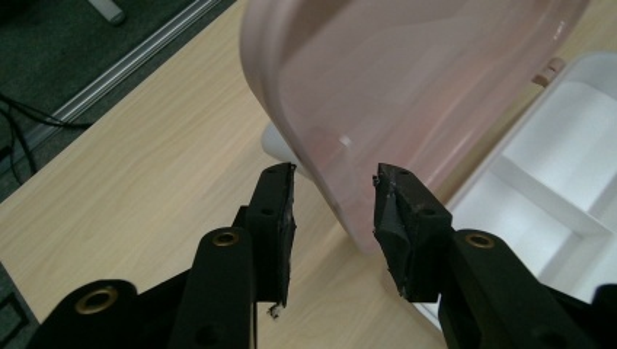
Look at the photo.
1. Please report the distance between the lens and the point at [63, 105]. Give it in cm.
120.0 centimetres
2. Can you tell how far the point at [104, 108] is from the camera (cm)?
118.5 centimetres
3. What's the distance to the point at [72, 272] from the camera position (cm)?
33.4 centimetres
4. Is the point at [239, 173] nearer to the camera than the point at [498, 157], or the other way round?
the point at [498, 157]
5. What's the camera's distance to the point at [342, 304] (cm)?
30.2 centimetres
